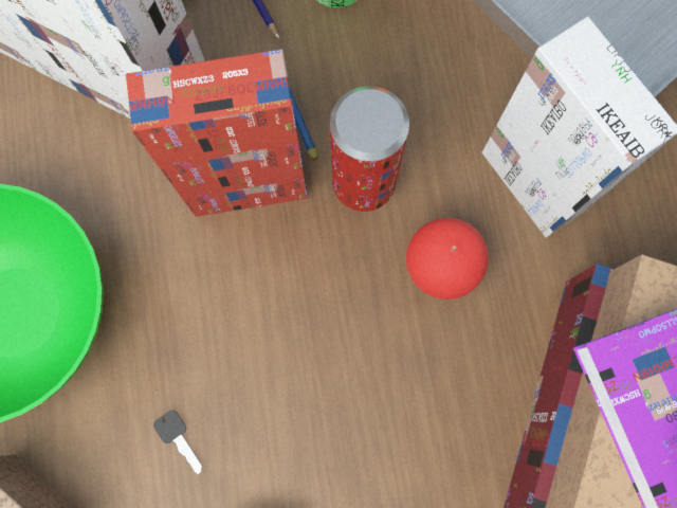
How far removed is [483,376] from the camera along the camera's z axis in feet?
1.925

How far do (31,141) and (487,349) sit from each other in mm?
419

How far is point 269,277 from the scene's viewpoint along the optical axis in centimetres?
60.4

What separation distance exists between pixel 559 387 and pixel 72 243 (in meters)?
0.382

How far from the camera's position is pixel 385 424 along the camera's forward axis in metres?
0.579

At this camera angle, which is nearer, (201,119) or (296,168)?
(201,119)

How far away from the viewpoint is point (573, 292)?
566mm

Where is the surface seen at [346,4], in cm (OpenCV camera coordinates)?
(0.7, -21.8, 64.8)

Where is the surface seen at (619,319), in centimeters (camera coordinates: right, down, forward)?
(17.9, 4.2, 47.3)

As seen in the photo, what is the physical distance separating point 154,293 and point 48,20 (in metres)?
0.222

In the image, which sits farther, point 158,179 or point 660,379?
point 158,179

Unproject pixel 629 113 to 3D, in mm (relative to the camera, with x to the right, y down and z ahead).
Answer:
(172, -83, 437)

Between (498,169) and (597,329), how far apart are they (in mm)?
166

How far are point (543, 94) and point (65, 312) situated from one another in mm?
399

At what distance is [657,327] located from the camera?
435 millimetres

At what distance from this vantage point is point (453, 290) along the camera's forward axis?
21.92 inches

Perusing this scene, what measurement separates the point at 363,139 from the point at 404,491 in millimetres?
272

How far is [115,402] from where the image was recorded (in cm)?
58.4

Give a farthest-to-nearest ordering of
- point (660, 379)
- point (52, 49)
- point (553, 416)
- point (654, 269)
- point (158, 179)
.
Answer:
point (158, 179), point (52, 49), point (553, 416), point (654, 269), point (660, 379)

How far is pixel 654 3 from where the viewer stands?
0.651 m

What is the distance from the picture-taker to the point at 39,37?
0.538 meters

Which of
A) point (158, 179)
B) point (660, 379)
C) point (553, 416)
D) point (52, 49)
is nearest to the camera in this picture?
point (660, 379)
